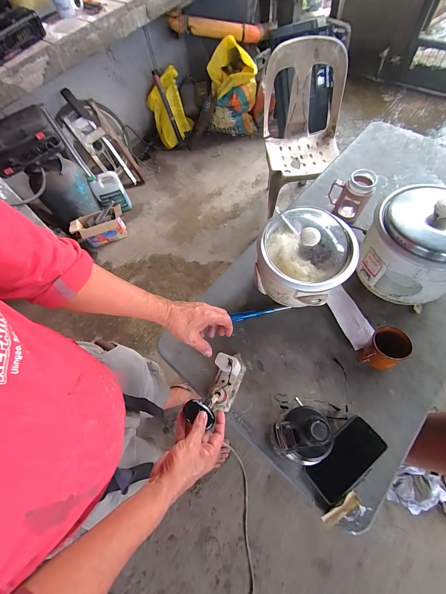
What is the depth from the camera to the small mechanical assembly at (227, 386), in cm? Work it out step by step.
Opposite edges: (229, 354), (216, 410)
Real size across the view ≈ 12.9 cm
Apparent size = sqrt((229 - 216)^2 + (410 - 354)^2) = 57 px
Focal length ≈ 260 px
Depth = focal length * real size / apparent size = 260 * 12.9 / 57 = 58.8 cm
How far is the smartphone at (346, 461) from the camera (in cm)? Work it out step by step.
Opposite edges: (373, 429), (317, 491)
Real size across the view ≈ 17.2 cm
Apparent size = sqrt((373 - 317)^2 + (491 - 429)^2) = 84 px
Depth = focal length * real size / apparent size = 260 * 17.2 / 84 = 53.2 cm
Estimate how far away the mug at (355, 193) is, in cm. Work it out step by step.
Opposite edges: (367, 169), (338, 217)
Real size across the view ≈ 17.2 cm
Apparent size = sqrt((367 - 338)^2 + (217 - 169)^2) = 56 px
Depth = focal length * real size / apparent size = 260 * 17.2 / 56 = 79.9 cm
